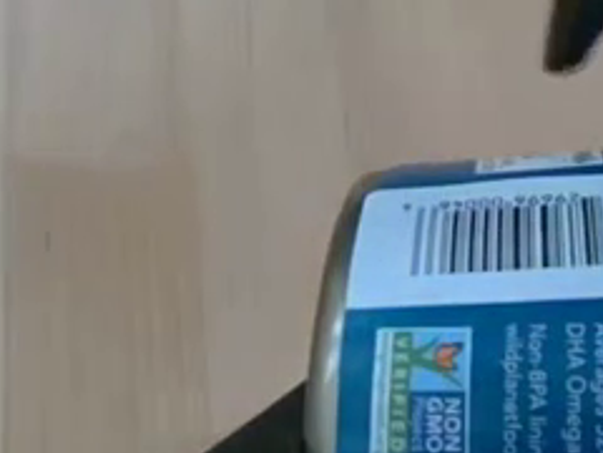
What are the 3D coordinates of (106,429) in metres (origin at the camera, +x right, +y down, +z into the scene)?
(-0.046, 0.049, 0.202)

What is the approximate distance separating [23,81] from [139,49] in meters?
0.034

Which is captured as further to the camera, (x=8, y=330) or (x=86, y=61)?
(x=86, y=61)

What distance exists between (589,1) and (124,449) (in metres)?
0.145

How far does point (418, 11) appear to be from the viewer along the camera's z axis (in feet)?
0.957

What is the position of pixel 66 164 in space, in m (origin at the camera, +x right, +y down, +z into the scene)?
(-0.061, -0.016, 0.229)

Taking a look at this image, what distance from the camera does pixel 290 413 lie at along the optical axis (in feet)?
0.294

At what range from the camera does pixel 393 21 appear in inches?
11.27

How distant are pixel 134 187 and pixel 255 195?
3.3cm

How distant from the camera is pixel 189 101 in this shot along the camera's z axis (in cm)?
24.9

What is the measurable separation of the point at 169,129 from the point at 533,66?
5.42 inches

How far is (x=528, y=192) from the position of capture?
10.0cm

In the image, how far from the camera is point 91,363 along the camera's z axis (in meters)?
0.208

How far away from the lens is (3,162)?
0.738 ft

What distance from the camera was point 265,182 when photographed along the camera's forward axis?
0.244 metres

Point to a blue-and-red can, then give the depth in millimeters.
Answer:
(546, 421), 81 millimeters

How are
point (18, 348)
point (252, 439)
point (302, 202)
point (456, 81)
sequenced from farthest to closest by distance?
point (456, 81) > point (302, 202) > point (18, 348) > point (252, 439)

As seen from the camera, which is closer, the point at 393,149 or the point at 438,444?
the point at 438,444
